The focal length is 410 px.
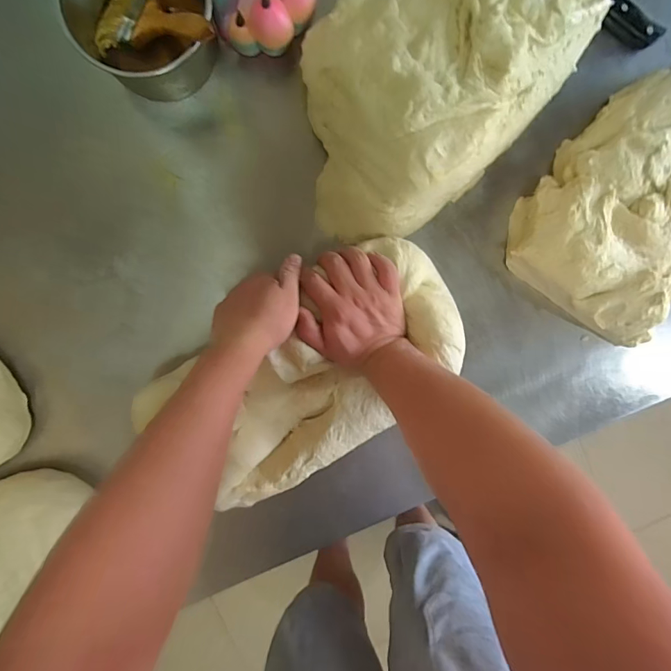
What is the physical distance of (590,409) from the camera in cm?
61.0

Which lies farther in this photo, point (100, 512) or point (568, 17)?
point (568, 17)

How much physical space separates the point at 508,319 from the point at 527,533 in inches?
14.94

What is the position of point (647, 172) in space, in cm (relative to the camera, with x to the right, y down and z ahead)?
(36.7, -19.3, 47.5)

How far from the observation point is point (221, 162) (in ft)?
1.785

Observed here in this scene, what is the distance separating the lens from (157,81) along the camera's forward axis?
471 mm

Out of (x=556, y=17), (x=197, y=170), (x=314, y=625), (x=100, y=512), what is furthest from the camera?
(x=314, y=625)

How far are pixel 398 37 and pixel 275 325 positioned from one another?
33.2 centimetres

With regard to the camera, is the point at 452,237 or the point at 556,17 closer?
the point at 556,17

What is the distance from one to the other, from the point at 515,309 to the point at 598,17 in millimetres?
368

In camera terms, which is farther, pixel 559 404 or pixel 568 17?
pixel 559 404

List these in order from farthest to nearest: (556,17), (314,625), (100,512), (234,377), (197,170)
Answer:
(314,625)
(197,170)
(556,17)
(234,377)
(100,512)

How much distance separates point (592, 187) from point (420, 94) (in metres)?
0.232

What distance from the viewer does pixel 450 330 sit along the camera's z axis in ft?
1.576

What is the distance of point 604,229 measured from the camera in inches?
18.89

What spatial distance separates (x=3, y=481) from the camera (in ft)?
1.794

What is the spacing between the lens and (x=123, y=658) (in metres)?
0.248

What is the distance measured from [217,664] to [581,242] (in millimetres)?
2083

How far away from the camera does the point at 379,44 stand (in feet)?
1.381

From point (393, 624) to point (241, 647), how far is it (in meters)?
1.449

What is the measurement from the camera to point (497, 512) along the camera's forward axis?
0.273 m

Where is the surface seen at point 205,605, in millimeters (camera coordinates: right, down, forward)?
(-548, 1126, 1778)

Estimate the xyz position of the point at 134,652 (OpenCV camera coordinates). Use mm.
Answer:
(-121, 191, 257)
